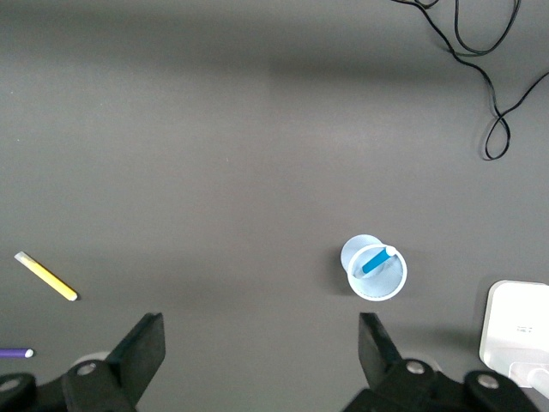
Question: Where in the image can you see a blue marker?
Answer: (x=374, y=260)

Question: Where in the image do you see the blue cup, and how far from the camera (in cm)?
Answer: (x=377, y=291), 53cm

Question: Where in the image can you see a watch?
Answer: I can't tell, because I don't see any watch.

